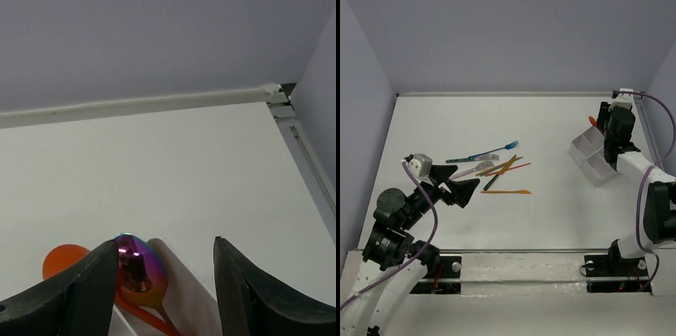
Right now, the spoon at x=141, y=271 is 6.0cm from the gripper tips.
